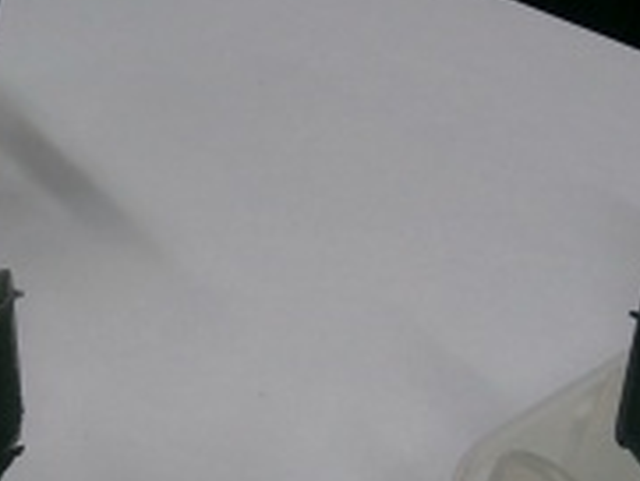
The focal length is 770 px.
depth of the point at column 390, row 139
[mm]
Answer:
411
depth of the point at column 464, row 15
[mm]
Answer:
564
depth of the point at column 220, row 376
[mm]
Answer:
265
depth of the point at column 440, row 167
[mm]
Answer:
392
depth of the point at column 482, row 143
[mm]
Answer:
416
